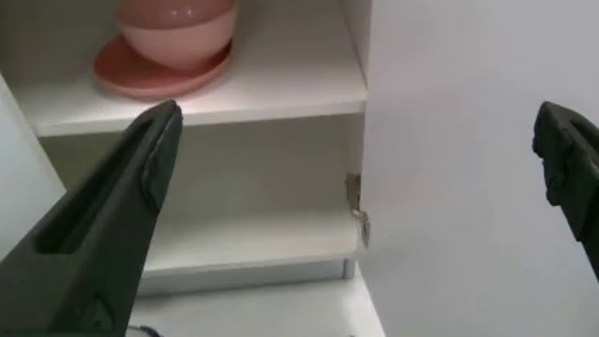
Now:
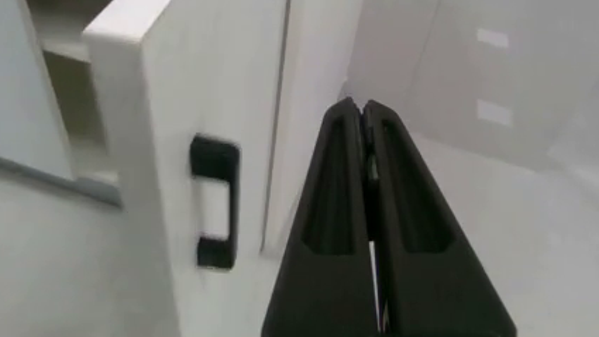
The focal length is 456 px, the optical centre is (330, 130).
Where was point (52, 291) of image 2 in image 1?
out of view
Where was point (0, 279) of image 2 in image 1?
out of view
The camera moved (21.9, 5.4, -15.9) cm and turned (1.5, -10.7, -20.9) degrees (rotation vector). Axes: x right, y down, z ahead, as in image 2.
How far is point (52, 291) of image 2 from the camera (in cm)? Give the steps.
Same point in image 1: out of view, so can't triangulate
Estimated depth ≈ 79.7 cm
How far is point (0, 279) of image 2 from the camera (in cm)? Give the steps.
Same point in image 1: out of view, so can't triangulate
Estimated depth ≈ 80.1 cm
